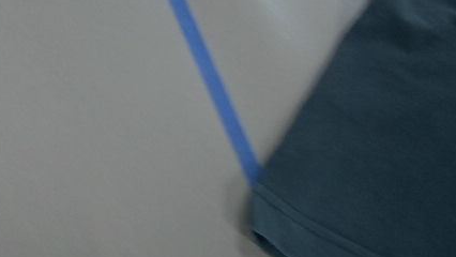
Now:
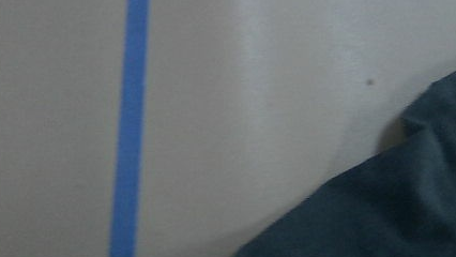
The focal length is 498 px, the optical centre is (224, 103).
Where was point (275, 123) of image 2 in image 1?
[291, 9]
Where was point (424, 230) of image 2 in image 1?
[420, 41]
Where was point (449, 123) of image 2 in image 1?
out of view
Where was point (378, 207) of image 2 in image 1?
[383, 38]
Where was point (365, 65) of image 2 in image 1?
out of view
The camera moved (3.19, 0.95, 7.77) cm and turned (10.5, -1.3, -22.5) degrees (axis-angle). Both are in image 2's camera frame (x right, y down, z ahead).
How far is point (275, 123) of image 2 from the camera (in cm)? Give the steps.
In image 1: (291, 9)
Lens distortion: small
Corrected for the turn = (291, 9) rotated by (-10.5, 1.3, 22.5) degrees = (314, 133)
Disparity in x = 314 - 275 = 39 px
Pixels from centre = 314 - 224 = 90 px
Depth = (focal length * move right - pixels from centre * move ahead) / disparity = (498 * 3.19 - 90 * 7.77) / 39 = (1588.62 - 699.3) / 39 = 889.32 / 39 = 22.8 cm
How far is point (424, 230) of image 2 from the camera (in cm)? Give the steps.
In image 1: (420, 41)
Lens distortion: small
Corrected for the turn = (420, 41) rotated by (-10.5, 1.3, 22.5) degrees = (426, 213)
Disparity in y = 213 - 230 = -17 px
Pixels from centre = 213 - 103 = 110 px
Depth = (focal length * move down - pixels from centre * move ahead) / disparity = (498 * 0.95 - 110 * 7.77) / (-17) = (473.1 - 854.7) / (-17) = -381.6 / (-17) = 22.4 cm
